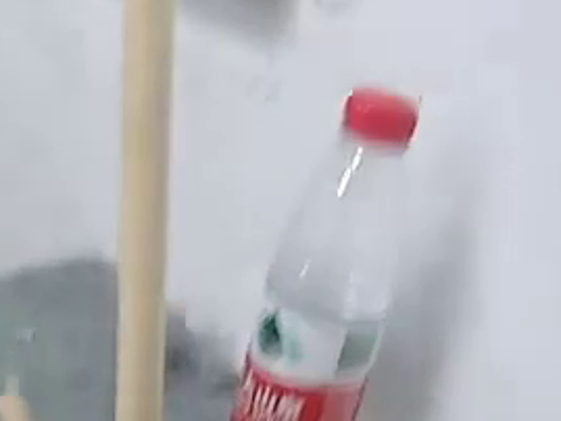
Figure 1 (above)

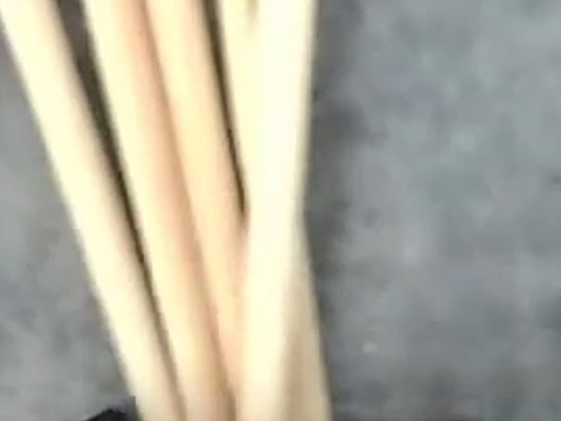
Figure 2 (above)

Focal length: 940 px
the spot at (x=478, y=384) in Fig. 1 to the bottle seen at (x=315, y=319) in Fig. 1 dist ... 0.099 m
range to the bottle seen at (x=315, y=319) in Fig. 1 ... 0.421 m
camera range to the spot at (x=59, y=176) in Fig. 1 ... 0.672 m
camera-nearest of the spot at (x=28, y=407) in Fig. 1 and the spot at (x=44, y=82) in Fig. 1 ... the spot at (x=28, y=407) in Fig. 1
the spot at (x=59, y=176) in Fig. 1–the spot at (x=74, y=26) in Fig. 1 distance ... 0.106 m
